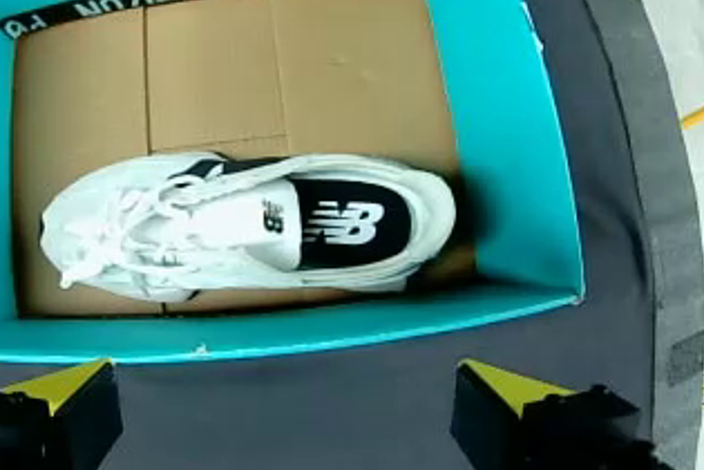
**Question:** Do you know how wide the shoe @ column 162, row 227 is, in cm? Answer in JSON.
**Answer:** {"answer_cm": 7.7}

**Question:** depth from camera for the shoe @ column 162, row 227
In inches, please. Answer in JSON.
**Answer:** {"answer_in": 11.3}

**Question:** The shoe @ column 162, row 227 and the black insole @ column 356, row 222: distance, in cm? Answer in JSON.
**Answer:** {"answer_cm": 13.0}

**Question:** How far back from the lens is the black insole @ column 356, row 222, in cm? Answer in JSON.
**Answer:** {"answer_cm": 31.8}

